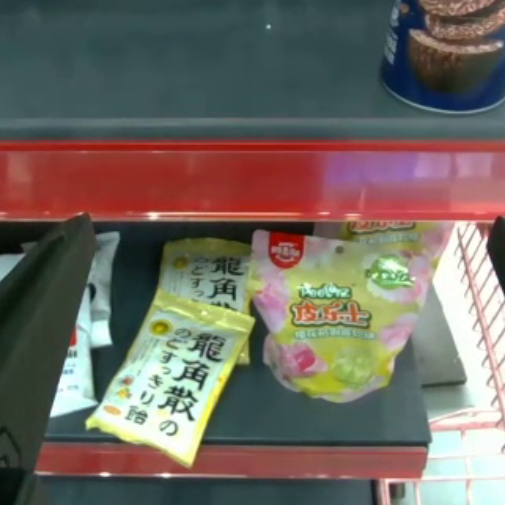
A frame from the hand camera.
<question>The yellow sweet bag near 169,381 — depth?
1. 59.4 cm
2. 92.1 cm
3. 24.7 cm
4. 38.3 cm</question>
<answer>1.</answer>
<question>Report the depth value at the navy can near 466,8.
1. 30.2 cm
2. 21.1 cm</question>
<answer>2.</answer>
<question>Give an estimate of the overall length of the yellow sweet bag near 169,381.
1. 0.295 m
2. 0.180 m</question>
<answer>2.</answer>
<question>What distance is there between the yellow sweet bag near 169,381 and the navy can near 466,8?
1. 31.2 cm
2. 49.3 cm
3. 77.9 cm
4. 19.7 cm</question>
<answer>2.</answer>
